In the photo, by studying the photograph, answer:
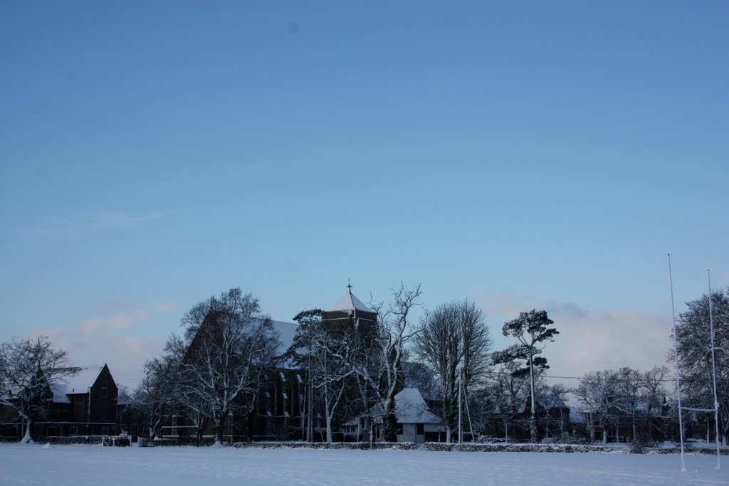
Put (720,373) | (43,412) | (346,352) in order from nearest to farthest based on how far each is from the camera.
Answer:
(720,373) < (346,352) < (43,412)

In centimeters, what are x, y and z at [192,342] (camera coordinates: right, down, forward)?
(-1733, 1004, 7162)

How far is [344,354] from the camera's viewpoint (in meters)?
73.3

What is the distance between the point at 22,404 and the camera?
256 ft

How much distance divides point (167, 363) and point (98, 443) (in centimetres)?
1039

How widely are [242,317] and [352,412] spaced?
17.6 m

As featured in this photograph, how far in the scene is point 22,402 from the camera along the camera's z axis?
256 ft

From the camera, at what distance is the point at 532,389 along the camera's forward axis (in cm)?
6494

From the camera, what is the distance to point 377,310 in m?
62.5

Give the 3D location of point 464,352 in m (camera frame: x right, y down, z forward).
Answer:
(9.99, 10.95, 71.00)

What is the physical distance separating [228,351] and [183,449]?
455 inches

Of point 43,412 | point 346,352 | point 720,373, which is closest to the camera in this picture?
point 720,373

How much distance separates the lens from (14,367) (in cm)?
7806

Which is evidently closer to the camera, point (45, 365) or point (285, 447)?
point (285, 447)

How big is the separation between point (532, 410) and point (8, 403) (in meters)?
56.8

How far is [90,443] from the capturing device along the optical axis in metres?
71.3

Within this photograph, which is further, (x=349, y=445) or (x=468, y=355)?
(x=468, y=355)

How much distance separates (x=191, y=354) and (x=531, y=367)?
3426 centimetres

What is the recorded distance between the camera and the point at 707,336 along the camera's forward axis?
53.1 meters

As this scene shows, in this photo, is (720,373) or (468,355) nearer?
(720,373)

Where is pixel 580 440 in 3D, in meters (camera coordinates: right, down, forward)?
(20.08, 18.40, 66.06)

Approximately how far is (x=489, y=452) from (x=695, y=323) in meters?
19.6

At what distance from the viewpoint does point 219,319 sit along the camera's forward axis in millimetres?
68688
